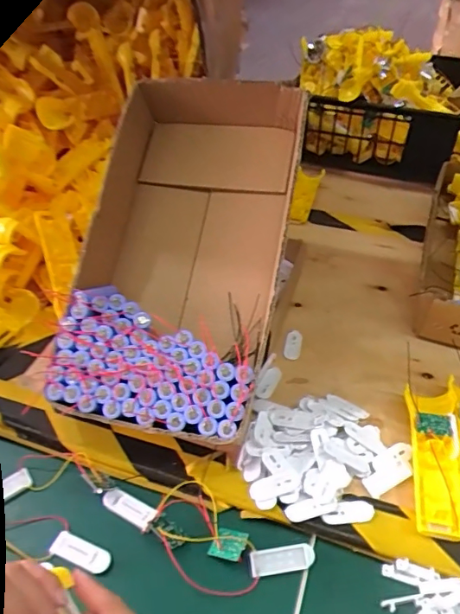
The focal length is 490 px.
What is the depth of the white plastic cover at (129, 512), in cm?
48.4
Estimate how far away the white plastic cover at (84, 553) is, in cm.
45.5
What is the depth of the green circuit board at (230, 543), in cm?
45.0
